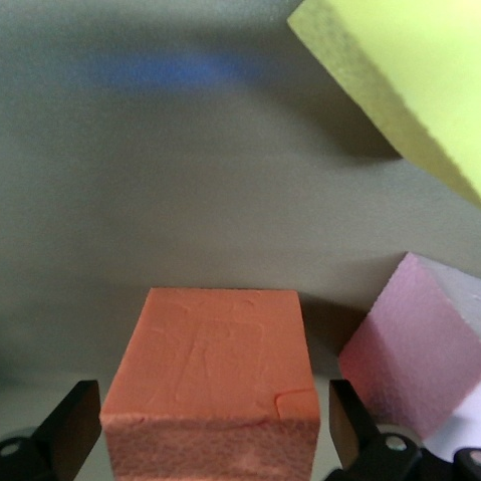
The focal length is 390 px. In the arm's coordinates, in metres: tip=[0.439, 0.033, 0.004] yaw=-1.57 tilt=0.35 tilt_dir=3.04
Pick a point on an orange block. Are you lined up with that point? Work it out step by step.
Orange block: at (212, 401)
Where the gripper would land: (216, 366)
Error right in the picture ~ 0.005 m
Error up in the picture ~ 0.039 m, after correcting for the viewing angle (in raw pixels, the point is below the landing spot)
Picture right, in the arm's axes = (cos(yaw), sin(yaw)) = (cos(-1.57), sin(-1.57)) = (0.001, -1.000)
Picture up, in the arm's axes = (-sin(yaw), cos(yaw)) = (1.000, 0.001)
Move = error right * picture right + error up * picture up = 0.005 * (0.001, -1.000) + 0.039 * (1.000, 0.001) = (0.039, -0.005) m
Target = tip + move = (0.439, 0.033) + (0.039, -0.005) = (0.478, 0.028) m
Distance to move = sqrt(0.039**2 + (-0.005)**2) = 0.039 m
Lined up (within 0.02 m)? 0.039 >= 0.02, so no
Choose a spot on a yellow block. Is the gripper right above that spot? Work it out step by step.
Yellow block: at (455, 77)
Where the gripper would land: (216, 366)
Error right in the picture ~ 0.049 m
Error up in the picture ~ 0.122 m
Picture right, in the arm's axes = (cos(yaw), sin(yaw)) = (cos(-1.57), sin(-1.57)) = (0.001, -1.000)
Picture up, in the arm's axes = (-sin(yaw), cos(yaw)) = (1.000, 0.001)
Move = error right * picture right + error up * picture up = 0.049 * (0.001, -1.000) + 0.122 * (1.000, 0.001) = (0.122, -0.049) m
Target = tip + move = (0.439, 0.033) + (0.122, -0.049) = (0.561, -0.016) m
Distance to move = sqrt(0.122**2 + (-0.049)**2) = 0.131 m
Lined up (within 0.02 m)? 0.131 >= 0.02, so no
